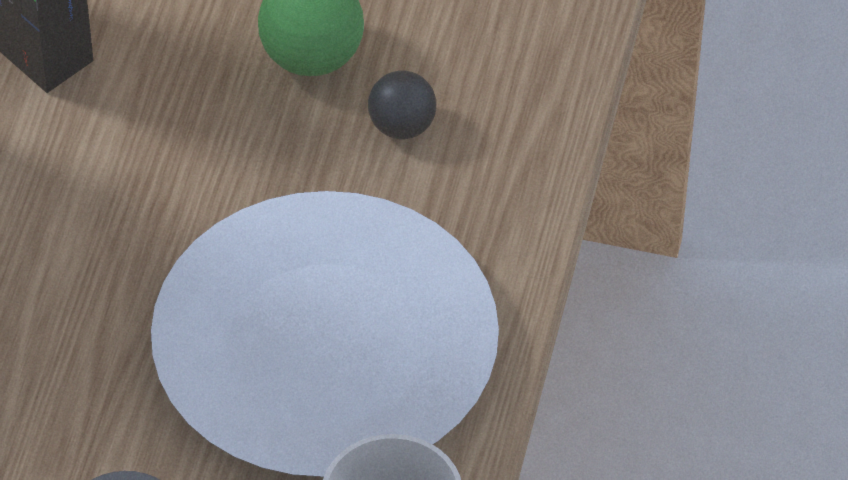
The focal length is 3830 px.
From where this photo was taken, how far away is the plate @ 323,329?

about 2.30 m

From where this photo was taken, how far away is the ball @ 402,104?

about 2.35 m

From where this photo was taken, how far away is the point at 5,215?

about 2.35 m

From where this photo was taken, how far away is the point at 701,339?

about 3.04 m

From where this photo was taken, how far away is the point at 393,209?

about 2.33 m

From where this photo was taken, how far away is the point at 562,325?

about 3.05 m

